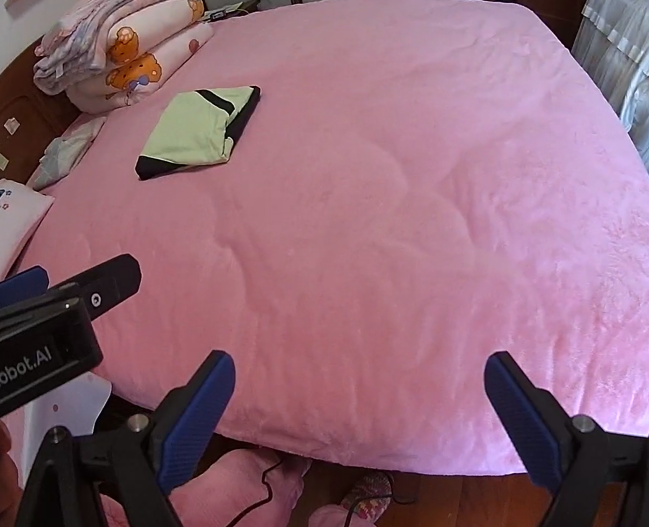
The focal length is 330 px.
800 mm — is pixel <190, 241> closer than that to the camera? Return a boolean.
True
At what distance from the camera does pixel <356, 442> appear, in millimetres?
380 mm
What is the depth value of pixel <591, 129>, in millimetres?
518 mm
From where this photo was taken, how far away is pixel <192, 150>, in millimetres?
686 mm
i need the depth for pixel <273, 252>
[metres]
0.529 m
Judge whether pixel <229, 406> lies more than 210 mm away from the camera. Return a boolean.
True
